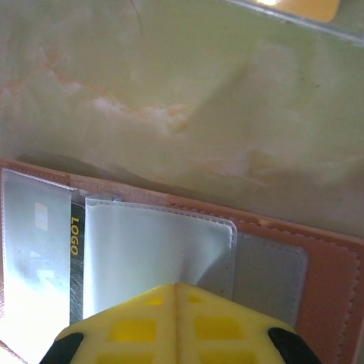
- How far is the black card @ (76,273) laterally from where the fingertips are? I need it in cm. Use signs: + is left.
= 3.9
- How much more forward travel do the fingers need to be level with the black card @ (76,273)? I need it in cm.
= 2.2
